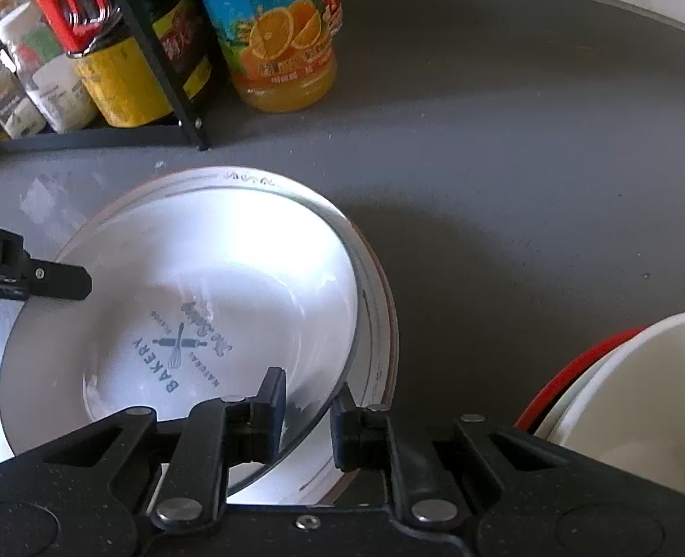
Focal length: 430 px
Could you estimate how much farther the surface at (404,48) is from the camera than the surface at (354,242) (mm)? 154
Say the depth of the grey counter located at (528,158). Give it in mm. 260
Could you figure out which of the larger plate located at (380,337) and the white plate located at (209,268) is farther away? white plate
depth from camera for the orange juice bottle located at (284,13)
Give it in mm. 226
